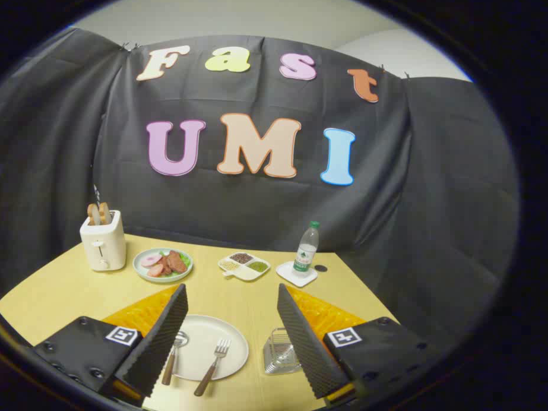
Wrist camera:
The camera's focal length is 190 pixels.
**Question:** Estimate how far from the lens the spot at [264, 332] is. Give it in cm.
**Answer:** 36.7

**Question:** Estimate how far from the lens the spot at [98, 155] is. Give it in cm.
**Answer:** 74.7

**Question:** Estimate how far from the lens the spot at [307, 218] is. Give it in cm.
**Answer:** 96.4

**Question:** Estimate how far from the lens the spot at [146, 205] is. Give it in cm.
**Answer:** 85.0

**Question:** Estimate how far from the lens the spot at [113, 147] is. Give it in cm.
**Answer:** 75.8

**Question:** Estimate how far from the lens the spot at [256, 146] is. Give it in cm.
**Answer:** 86.8

